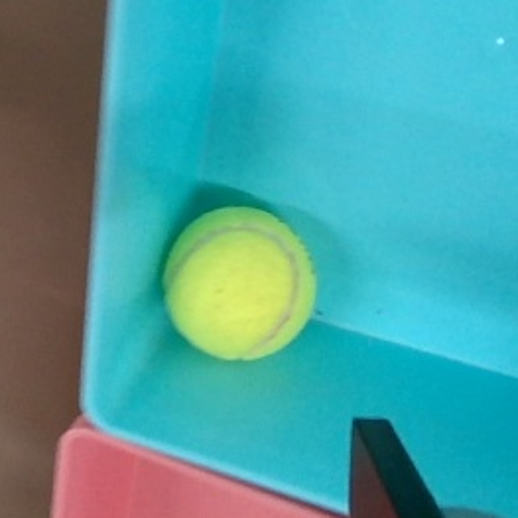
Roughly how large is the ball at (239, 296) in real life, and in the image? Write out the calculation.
Actual span ~ 6.7 cm
Edges: (239, 207), (239, 361)
Span in pixels = 361 - 207 = 154 px
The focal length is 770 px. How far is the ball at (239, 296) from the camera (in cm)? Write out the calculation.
Distance from the camera = focal length * actual span / span in pixels = 770 * 6.7 / 154 = 33.5 cm
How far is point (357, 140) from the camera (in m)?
0.318
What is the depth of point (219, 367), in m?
0.328
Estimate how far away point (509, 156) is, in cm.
30.0
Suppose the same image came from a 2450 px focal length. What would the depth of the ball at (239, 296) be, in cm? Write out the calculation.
Distance from the camera = focal length * actual span / span in pixels = 2450 * 6.7 / 154 = 106.6 cm
